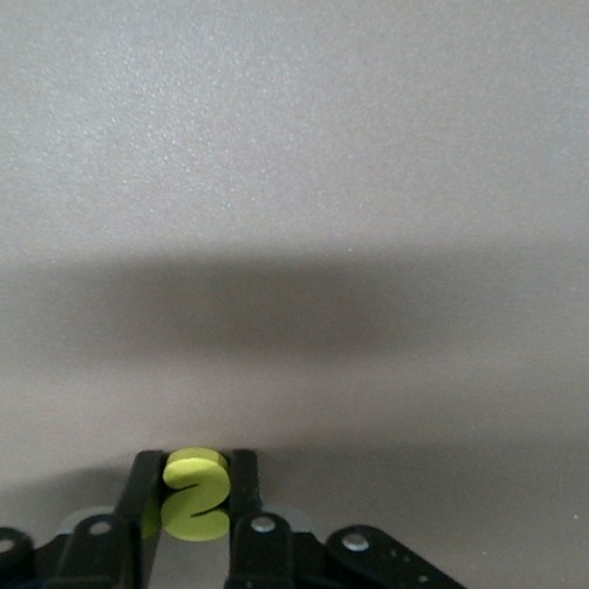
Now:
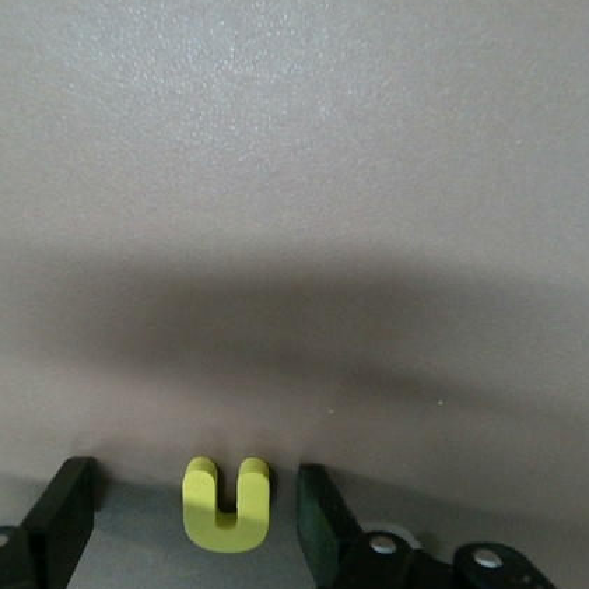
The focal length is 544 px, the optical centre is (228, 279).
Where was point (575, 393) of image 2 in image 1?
out of view
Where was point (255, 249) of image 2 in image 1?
[379, 444]
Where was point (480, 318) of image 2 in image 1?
[587, 439]
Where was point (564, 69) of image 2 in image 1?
out of view
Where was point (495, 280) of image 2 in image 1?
out of view
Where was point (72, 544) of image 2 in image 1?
on the gripper
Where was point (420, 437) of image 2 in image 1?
[568, 552]
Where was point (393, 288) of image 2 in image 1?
[506, 438]
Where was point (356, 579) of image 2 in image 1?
on the gripper
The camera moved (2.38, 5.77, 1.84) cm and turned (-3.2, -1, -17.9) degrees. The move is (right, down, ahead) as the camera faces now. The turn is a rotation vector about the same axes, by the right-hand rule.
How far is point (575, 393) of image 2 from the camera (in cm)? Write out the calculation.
Same point in image 1: out of view, so can't triangulate
Depth ≈ 14.0 cm
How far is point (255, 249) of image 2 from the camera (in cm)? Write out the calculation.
Same point in image 1: (379, 444)
Lens distortion: small
Corrected for the turn = (379, 444) rotated by (3.2, 1, 17.9) degrees = (334, 451)
Disparity in y = 451 − 249 = 202 px
Pixels from centre = 451 − 279 = 172 px
Depth = (focal length × move down − pixels from centre × move ahead) / disparity = (544 × 5.77 − 172 × 1.84) / 202 = (3138.88 − 316.48) / 202 = 2822.4 / 202 = 14.0 cm
